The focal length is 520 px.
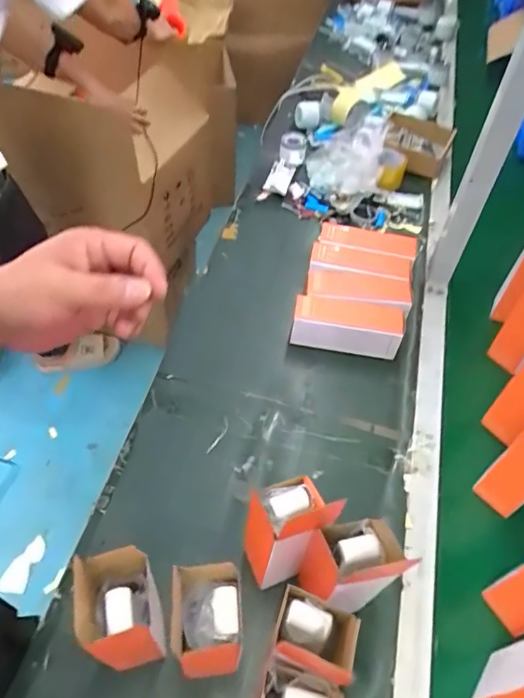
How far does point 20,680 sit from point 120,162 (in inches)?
44.36

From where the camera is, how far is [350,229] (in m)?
0.99

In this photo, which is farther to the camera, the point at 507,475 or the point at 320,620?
the point at 507,475

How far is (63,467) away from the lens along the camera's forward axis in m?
1.55

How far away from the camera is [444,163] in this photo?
3.892ft

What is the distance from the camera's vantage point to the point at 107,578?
50.1 cm

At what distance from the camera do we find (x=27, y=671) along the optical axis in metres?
0.58

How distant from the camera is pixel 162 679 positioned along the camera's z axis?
59.2 cm

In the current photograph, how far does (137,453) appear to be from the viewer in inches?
29.11

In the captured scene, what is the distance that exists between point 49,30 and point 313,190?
72.7 centimetres

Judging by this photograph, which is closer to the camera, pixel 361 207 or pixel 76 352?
pixel 361 207

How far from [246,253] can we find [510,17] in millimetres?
768

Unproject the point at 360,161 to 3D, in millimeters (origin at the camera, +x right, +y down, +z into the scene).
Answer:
(213, -408, 1129)

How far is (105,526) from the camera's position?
69.0 centimetres

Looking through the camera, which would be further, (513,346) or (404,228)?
(404,228)

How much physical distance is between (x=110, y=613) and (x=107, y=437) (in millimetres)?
1211

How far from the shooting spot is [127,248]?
381mm

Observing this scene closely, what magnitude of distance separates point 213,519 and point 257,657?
16.9 cm

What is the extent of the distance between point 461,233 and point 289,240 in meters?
0.34

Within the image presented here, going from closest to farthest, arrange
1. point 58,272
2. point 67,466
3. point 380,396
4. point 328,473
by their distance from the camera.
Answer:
1. point 58,272
2. point 328,473
3. point 380,396
4. point 67,466

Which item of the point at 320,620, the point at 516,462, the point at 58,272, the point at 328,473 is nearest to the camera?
the point at 58,272

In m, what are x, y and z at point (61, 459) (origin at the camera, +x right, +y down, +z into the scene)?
(-0.606, 0.334, 1.579)

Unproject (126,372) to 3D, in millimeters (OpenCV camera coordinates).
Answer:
(-443, 75, 1700)
